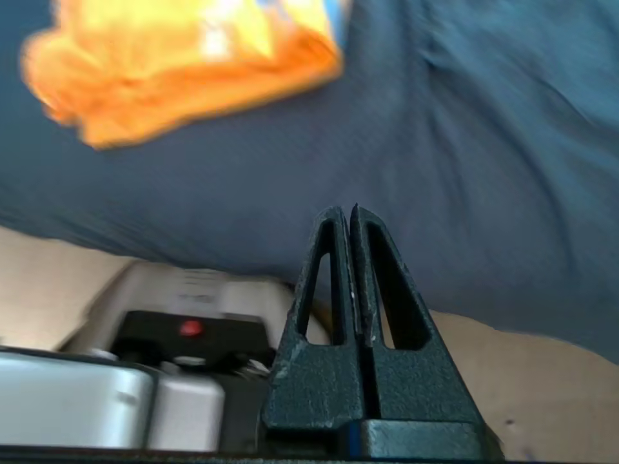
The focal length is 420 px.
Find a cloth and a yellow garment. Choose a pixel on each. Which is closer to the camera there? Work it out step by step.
Cloth: at (513, 123), depth ≈ 32.4 cm
Yellow garment: at (144, 65), depth ≈ 37.5 cm
Compare the depths: 32.4 < 37.5
Closer: cloth
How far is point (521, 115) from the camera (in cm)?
32.4
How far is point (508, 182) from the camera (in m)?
0.319
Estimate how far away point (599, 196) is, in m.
0.304
